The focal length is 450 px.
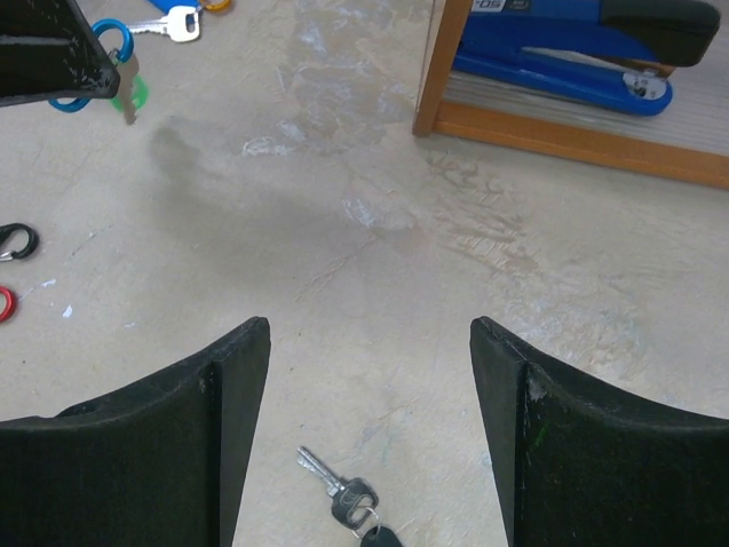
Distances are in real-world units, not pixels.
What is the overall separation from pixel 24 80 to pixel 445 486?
27.4cm

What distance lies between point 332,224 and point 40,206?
0.180 m

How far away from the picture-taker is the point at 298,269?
274 millimetres

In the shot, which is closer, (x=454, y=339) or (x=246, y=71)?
(x=454, y=339)

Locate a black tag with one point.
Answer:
(381,538)

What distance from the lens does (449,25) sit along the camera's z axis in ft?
0.634

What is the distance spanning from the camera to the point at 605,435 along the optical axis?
6.2 cm

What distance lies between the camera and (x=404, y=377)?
0.261 m

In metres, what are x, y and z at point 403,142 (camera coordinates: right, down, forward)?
(0.026, -0.086, 0.296)

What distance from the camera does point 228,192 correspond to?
0.931 ft

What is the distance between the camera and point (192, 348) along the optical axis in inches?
10.27

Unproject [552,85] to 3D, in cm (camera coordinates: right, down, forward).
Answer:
(12.1, -12.2, 28.7)

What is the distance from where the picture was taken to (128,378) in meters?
0.256

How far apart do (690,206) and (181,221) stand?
1.084 ft

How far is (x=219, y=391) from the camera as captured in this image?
0.328ft

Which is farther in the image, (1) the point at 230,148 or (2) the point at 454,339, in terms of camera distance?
(1) the point at 230,148

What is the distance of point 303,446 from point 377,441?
41 mm

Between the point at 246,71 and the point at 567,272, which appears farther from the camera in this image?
the point at 246,71

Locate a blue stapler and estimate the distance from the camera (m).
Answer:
[571, 45], 0.262 m
